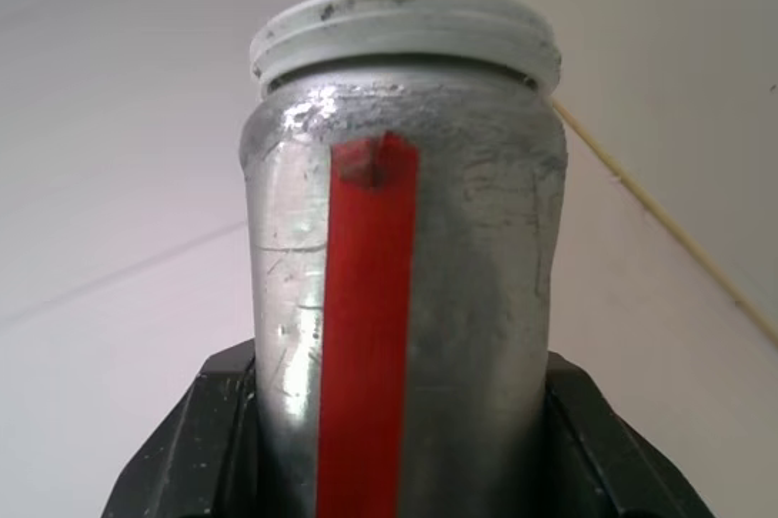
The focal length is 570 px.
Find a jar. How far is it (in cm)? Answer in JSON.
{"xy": [403, 337], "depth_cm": 6.1}
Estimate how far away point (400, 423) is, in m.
0.062
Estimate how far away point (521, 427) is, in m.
0.068
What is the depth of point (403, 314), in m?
0.061
